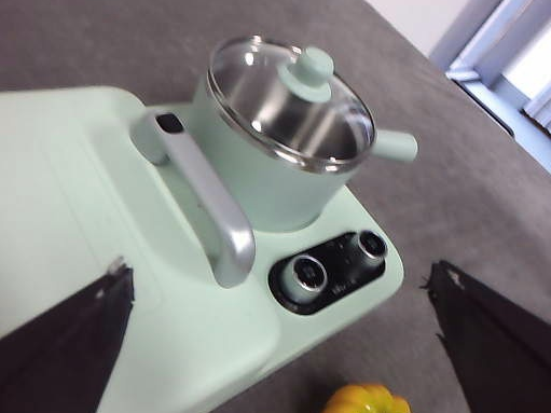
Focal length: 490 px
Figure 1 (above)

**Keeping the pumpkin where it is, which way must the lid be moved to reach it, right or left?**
right

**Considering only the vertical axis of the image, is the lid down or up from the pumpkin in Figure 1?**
up

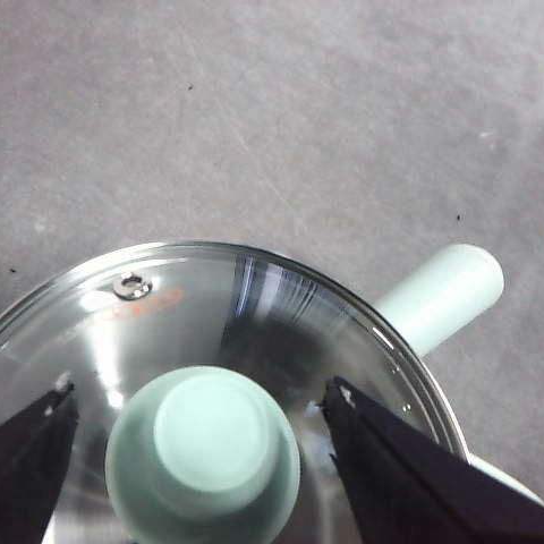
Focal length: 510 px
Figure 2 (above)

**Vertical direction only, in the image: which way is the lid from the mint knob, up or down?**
up

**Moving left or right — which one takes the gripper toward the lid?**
left

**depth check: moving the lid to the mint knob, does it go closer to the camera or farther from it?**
closer

